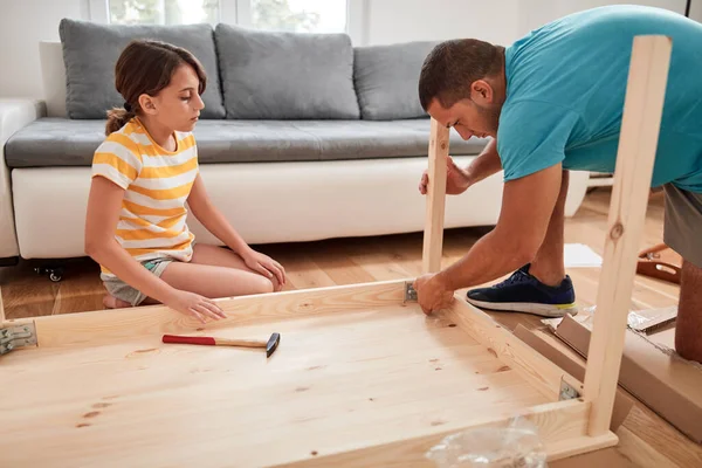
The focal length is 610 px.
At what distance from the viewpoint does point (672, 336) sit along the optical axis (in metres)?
1.45

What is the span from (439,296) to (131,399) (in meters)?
0.68

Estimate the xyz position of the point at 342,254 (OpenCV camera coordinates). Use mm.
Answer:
(-32, 75, 2236)

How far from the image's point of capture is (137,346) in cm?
127

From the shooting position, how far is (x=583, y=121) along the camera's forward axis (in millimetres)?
1116

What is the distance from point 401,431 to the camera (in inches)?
40.0

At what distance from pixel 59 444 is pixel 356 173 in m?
1.36

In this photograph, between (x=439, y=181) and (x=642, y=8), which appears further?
(x=439, y=181)

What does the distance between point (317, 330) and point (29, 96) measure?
7.23ft

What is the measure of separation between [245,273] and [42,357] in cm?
48

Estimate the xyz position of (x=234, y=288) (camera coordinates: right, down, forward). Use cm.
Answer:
(-28, 13, 148)

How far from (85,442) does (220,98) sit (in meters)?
1.82

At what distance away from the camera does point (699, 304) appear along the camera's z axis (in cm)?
127

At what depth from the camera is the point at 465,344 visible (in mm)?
1337

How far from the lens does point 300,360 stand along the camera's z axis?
1.24m

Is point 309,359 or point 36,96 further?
point 36,96

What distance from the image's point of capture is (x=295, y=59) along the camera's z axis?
264 centimetres

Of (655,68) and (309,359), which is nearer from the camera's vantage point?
(655,68)

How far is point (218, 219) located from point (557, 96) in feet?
3.05

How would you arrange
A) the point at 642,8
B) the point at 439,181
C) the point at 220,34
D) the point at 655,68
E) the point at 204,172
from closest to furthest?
the point at 655,68 < the point at 642,8 < the point at 439,181 < the point at 204,172 < the point at 220,34

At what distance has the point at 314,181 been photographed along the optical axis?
2.05m

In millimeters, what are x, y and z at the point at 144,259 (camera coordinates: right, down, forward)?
(-483, 59, 1426)

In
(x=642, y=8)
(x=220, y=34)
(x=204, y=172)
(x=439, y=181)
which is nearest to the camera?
(x=642, y=8)
